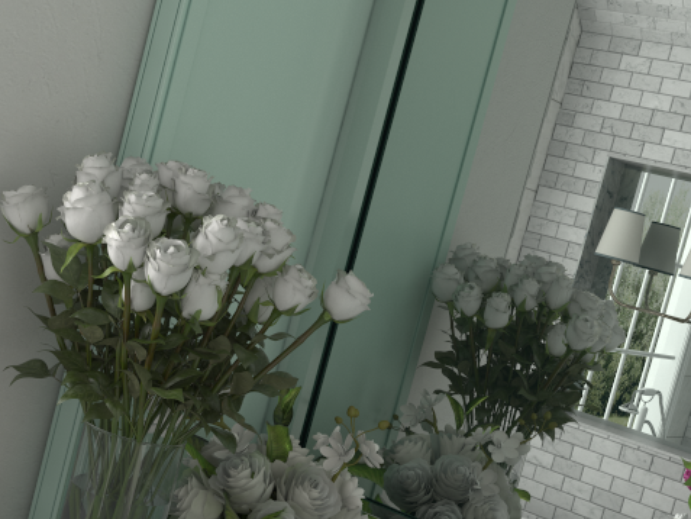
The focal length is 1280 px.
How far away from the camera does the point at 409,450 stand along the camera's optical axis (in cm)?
197

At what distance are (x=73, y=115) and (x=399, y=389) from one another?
0.66 metres

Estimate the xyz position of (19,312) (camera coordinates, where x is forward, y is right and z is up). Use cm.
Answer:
(170, -43, -7)

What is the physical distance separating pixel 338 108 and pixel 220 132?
28cm

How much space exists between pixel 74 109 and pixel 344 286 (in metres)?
0.44

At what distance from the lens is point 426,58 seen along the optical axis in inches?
79.8

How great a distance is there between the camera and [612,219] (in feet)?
6.00

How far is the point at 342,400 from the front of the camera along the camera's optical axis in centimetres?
204

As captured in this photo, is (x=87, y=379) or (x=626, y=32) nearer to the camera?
(x=87, y=379)

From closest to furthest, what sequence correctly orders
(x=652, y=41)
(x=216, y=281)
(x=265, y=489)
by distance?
1. (x=216, y=281)
2. (x=265, y=489)
3. (x=652, y=41)

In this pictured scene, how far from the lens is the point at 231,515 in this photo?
64.3 inches

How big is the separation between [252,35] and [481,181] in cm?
41

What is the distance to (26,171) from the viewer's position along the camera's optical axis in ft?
5.43

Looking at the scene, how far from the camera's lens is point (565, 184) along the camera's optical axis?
187 cm

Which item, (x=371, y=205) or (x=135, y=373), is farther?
(x=371, y=205)

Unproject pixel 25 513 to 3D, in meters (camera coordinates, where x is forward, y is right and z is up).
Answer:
(1.80, -0.45, -0.36)

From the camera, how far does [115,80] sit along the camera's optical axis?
1.74 m

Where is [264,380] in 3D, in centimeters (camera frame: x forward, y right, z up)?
(163, -10, -15)

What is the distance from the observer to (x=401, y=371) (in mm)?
1989

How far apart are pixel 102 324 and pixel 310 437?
2.15ft

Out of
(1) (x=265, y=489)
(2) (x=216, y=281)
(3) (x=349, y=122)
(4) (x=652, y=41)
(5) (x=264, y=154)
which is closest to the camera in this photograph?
(2) (x=216, y=281)

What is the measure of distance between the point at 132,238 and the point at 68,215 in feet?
0.35

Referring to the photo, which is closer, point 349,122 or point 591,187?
point 591,187
